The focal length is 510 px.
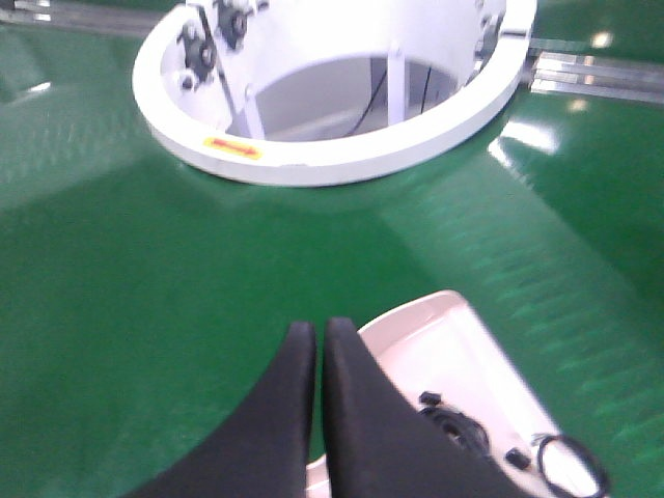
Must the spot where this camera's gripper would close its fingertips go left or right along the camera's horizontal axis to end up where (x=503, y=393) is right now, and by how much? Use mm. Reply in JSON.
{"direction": "right", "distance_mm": 149}

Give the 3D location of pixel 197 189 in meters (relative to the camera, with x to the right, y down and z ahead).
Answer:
(-0.149, -0.045, 0.629)

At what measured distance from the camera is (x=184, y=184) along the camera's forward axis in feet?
2.093

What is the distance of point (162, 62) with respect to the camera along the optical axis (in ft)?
2.556

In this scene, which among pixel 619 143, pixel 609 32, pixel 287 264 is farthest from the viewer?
pixel 609 32

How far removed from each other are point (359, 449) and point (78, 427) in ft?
1.492

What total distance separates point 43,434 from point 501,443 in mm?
380

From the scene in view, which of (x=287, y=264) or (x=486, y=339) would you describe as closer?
(x=486, y=339)

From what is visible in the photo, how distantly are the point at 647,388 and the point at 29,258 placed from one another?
0.624 metres

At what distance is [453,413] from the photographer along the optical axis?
1.279 feet

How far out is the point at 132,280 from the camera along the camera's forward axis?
547mm

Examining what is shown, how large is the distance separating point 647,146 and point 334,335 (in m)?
0.608

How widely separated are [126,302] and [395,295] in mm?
275

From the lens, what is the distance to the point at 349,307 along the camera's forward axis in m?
0.491

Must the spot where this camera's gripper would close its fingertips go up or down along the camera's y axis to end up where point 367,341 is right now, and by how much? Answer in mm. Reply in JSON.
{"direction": "down", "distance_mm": 66}

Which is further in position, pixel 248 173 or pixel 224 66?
pixel 224 66

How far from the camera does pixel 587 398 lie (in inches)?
16.05

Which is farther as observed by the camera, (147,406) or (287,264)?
(287,264)

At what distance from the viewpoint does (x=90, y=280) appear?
1.820 ft

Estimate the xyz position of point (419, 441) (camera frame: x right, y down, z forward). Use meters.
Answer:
(0.014, 0.030, 0.071)

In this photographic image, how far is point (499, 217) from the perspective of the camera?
538mm

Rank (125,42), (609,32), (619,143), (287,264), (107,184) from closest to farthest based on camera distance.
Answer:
(287,264), (619,143), (107,184), (609,32), (125,42)

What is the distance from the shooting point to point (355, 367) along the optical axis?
0.301ft

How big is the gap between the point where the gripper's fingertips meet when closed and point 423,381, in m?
0.340

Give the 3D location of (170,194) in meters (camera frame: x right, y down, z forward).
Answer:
(-0.182, -0.039, 0.630)

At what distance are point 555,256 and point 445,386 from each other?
176 mm

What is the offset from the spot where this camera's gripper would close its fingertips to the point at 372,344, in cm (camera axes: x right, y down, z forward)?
(4.5, 7.0, 31.2)
